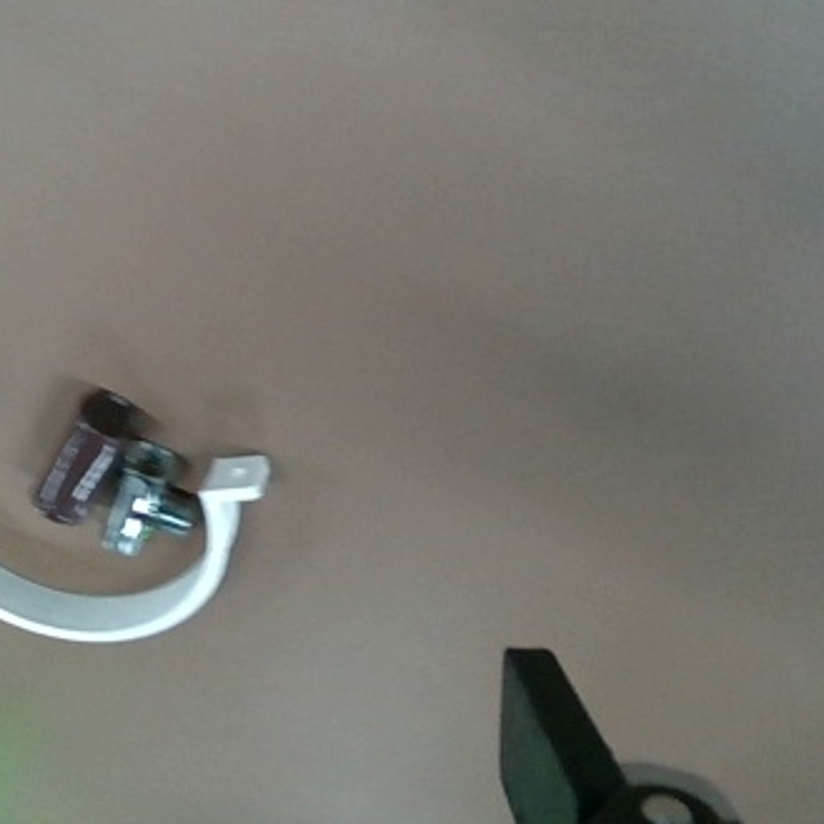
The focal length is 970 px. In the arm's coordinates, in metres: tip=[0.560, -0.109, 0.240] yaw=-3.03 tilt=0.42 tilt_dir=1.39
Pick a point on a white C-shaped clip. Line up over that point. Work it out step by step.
White C-shaped clip: pixel (236, 479)
Where the gripper would land: (326, 197)
Gap right in the image ≈ -0.039 m
Gap up in the image ≈ -0.132 m
Image right, in the arm's axes = (cos(yaw), sin(yaw)) = (cos(-3.03), sin(-3.03)) = (-0.994, -0.111)
Image up, in the arm's axes = (-sin(yaw), cos(yaw)) = (0.111, -0.994)
Move = gap right × image right + gap up × image up = -0.039 × (-0.994, -0.111) + (-0.132) × (0.111, -0.994) = (0.024, 0.136) m
Target = tip + move = (0.560, -0.109) + (0.024, 0.136) = (0.584, 0.027) m
Length of the move = √(0.024² + 0.136²) = 0.138 m
Lined up already (within 0.02 m)? 0.138 ≥ 0.02, so no
